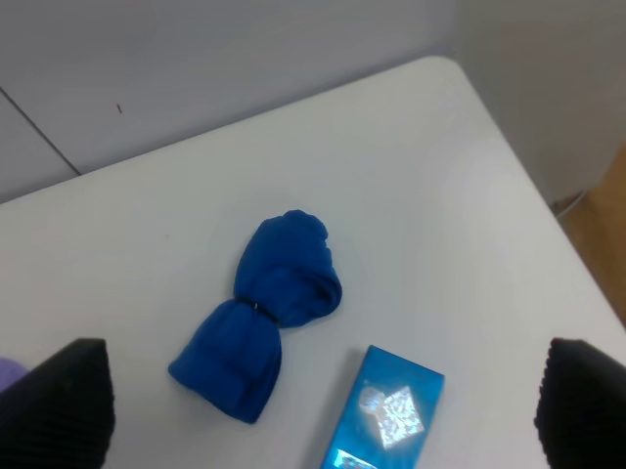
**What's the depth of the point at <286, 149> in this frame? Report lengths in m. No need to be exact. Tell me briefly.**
Along the camera's viewing axis, the point at <286, 149> is 0.58 m out.

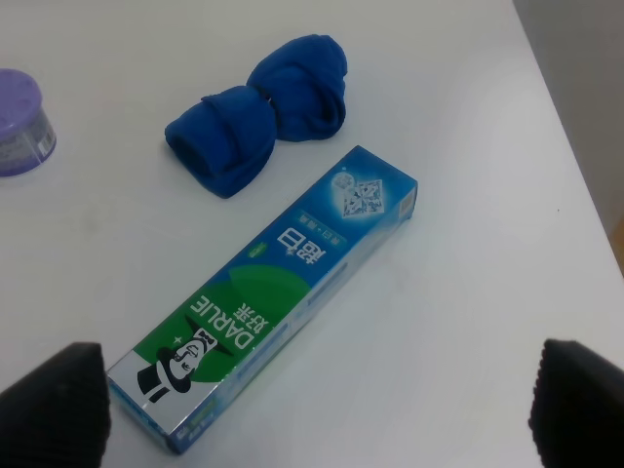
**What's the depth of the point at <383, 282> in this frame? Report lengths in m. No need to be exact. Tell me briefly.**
Along the camera's viewing axis, the point at <383, 282> is 0.43 m out.

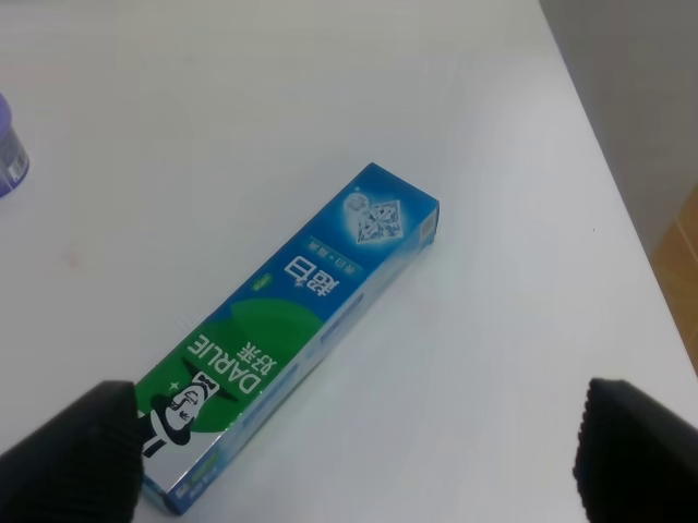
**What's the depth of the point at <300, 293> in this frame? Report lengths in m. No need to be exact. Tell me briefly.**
Along the camera's viewing axis, the point at <300, 293> is 0.39 m out.

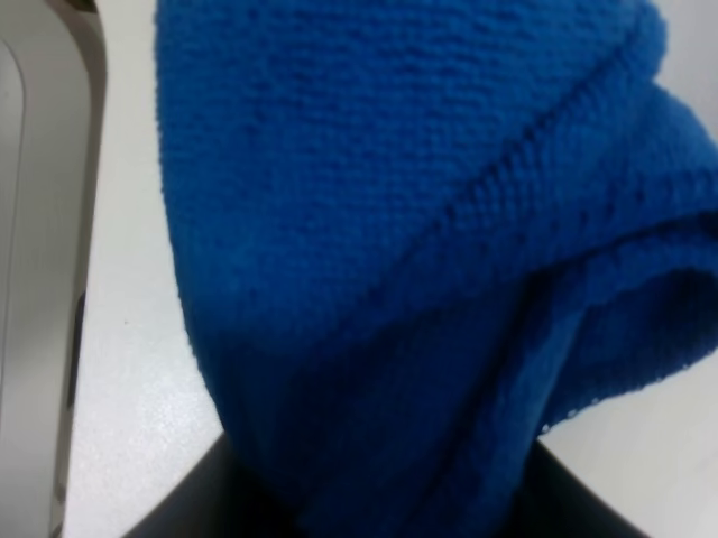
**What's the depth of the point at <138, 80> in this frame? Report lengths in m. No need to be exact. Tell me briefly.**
Along the camera's viewing axis, the point at <138, 80> is 0.19 m out.

